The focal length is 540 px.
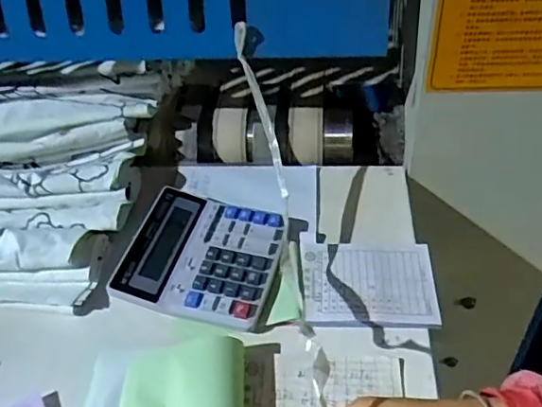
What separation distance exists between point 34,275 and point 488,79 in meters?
0.566

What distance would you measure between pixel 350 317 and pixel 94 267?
292 mm

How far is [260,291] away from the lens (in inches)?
22.37

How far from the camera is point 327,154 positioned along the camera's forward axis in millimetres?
778

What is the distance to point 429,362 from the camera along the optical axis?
0.514 m

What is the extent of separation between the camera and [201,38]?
0.667 metres

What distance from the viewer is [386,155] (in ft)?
2.557

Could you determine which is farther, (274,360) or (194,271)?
(194,271)

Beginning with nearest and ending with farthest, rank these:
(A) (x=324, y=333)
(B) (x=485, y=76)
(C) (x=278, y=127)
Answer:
(A) (x=324, y=333)
(B) (x=485, y=76)
(C) (x=278, y=127)

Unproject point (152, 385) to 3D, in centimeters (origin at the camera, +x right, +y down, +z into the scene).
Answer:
(-10.8, 16.7, 49.4)

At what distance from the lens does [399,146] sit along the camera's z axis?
2.529ft

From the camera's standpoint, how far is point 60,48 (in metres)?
0.703

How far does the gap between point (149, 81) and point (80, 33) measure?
11.4 cm

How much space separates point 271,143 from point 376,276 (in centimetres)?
19.6

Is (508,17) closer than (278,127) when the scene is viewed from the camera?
Yes

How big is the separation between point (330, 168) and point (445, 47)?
0.724 ft

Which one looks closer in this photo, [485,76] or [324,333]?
[324,333]

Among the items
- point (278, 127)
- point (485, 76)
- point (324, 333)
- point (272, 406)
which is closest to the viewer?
point (272, 406)

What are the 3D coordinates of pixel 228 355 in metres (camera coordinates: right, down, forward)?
(-0.039, 0.140, 0.499)

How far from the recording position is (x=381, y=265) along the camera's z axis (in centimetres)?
59.5

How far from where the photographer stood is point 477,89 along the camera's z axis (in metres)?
0.633

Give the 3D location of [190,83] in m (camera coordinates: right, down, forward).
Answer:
(-0.129, -0.192, 0.866)

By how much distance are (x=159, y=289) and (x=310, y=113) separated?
1.158 ft
